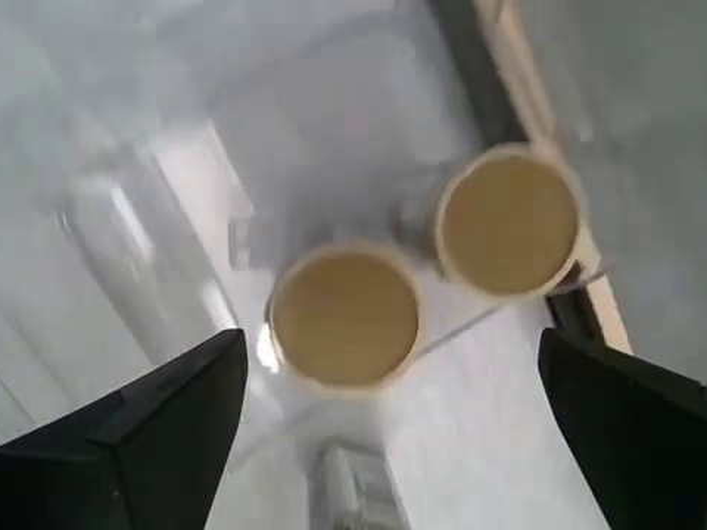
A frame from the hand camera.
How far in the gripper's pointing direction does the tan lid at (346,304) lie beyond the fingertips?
That'd be 6.4 cm.
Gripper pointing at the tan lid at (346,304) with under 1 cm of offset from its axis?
No.
